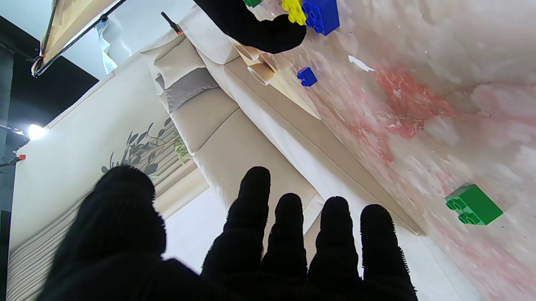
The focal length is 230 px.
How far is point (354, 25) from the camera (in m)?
0.212
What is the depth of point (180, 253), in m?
0.594
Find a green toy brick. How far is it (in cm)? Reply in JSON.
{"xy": [477, 210], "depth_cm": 20.3}
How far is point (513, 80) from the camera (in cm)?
12.0
